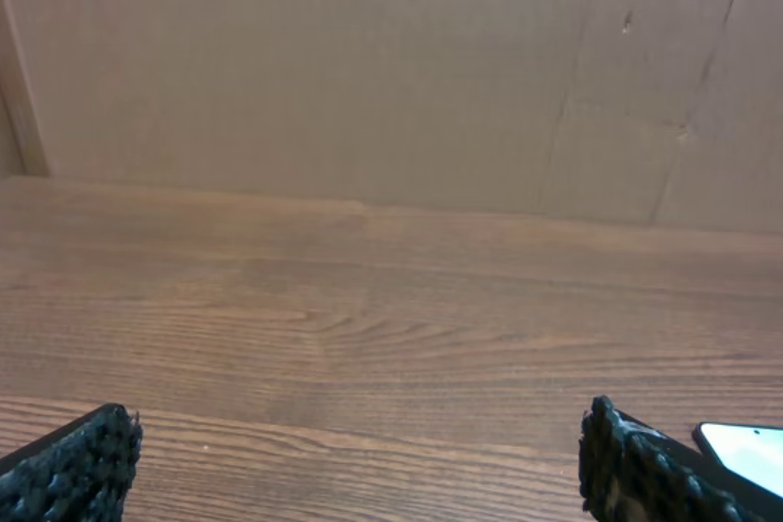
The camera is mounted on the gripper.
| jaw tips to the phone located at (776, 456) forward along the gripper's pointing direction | 5.5 inches |
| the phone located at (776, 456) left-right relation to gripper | right |
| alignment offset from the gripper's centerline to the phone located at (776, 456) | right by 10.2 inches and down by 6.5 inches |
